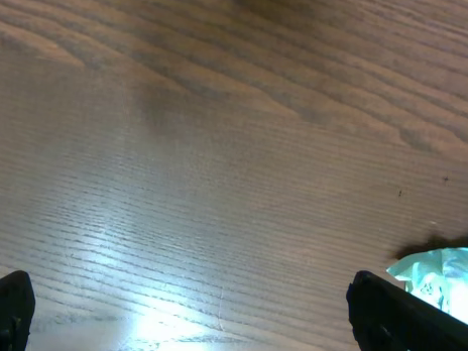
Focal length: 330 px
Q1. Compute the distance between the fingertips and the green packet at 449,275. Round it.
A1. 0.24 m

